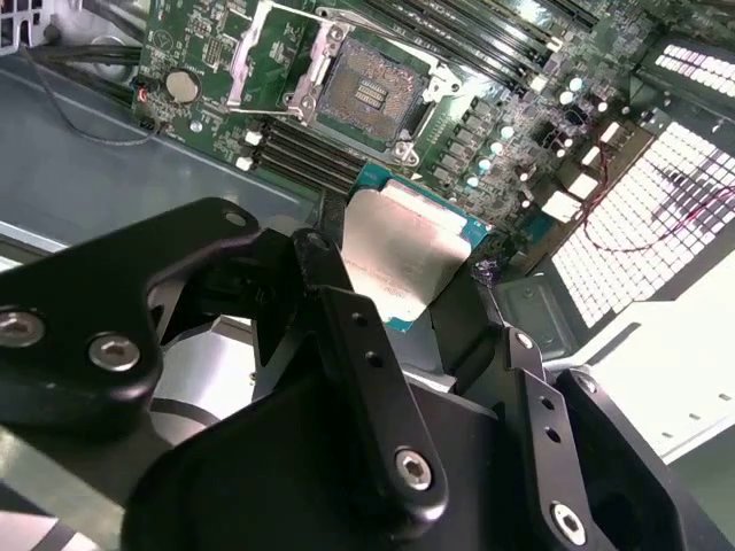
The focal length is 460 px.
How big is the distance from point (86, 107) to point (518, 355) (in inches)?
12.73

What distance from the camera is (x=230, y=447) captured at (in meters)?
0.062

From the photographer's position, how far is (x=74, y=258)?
7.3cm

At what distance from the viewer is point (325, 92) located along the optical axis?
296 millimetres

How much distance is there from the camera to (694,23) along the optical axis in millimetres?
246

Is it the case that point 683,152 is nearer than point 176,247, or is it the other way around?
point 176,247

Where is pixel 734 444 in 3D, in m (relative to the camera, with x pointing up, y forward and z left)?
(-0.196, 0.512, -0.420)

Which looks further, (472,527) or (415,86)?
(415,86)

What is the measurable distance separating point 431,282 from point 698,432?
539 mm

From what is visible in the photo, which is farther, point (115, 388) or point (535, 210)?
point (535, 210)

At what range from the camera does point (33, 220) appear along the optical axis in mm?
204

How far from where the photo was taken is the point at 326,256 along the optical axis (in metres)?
0.107

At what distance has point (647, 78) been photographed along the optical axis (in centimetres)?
27.6

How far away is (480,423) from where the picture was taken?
0.086m

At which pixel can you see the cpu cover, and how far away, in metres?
[245, 66], 0.242 metres

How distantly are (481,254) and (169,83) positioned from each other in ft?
0.850

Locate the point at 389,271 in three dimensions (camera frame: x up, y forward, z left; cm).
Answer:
(0.0, 14.7, -0.8)

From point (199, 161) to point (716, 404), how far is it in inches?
22.26
